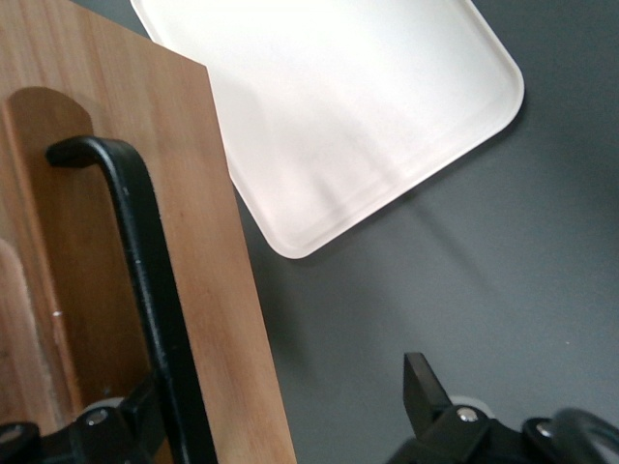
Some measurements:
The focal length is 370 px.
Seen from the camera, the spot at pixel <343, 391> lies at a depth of 15.4 inches.
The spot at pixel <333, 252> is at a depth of 14.8 inches.
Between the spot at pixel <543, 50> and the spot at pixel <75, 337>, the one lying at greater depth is the spot at pixel <543, 50>.
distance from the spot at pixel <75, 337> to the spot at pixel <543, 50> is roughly 13.6 inches
